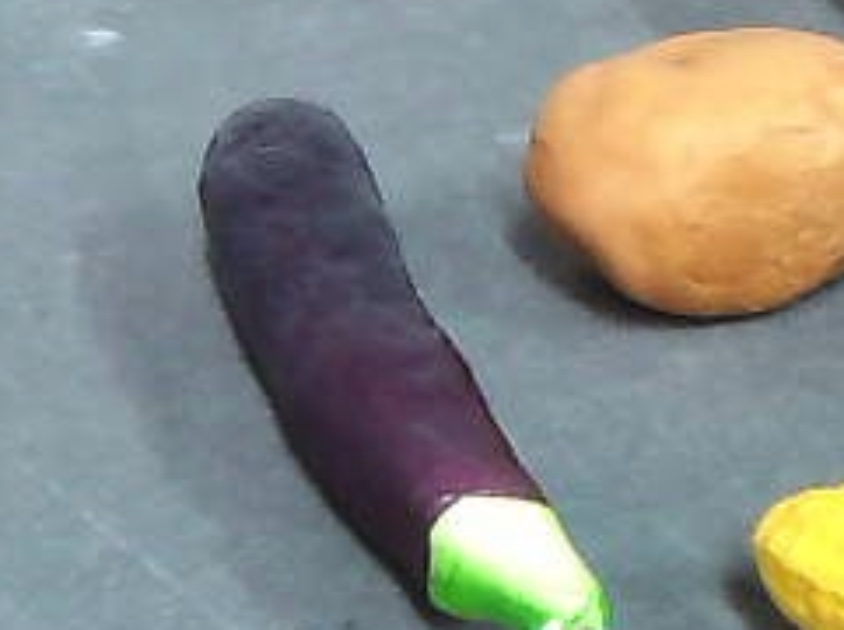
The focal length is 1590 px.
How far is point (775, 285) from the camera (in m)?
0.351
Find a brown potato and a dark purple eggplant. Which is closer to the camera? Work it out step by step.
Brown potato: pixel (726, 166), depth: about 33.2 cm
Dark purple eggplant: pixel (369, 383), depth: about 28.8 cm
Depths: 28.8 < 33.2
Closer to the camera: dark purple eggplant
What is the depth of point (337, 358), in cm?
29.5
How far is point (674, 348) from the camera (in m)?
0.355
